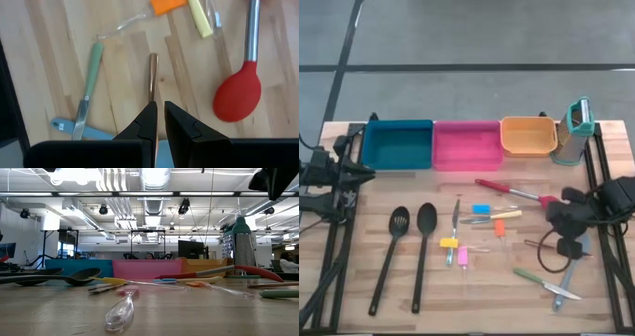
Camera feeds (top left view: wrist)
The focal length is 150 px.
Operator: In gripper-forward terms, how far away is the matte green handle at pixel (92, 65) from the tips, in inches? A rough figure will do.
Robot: around 7in
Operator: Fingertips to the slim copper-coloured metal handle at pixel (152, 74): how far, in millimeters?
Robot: around 166mm
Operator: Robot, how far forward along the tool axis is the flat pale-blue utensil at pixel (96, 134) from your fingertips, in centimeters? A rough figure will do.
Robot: around 13cm
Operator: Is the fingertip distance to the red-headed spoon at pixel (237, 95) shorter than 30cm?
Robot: yes
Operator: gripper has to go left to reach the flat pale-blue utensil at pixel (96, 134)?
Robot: yes
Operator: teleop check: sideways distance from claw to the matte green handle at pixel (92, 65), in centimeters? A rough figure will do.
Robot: left 11cm
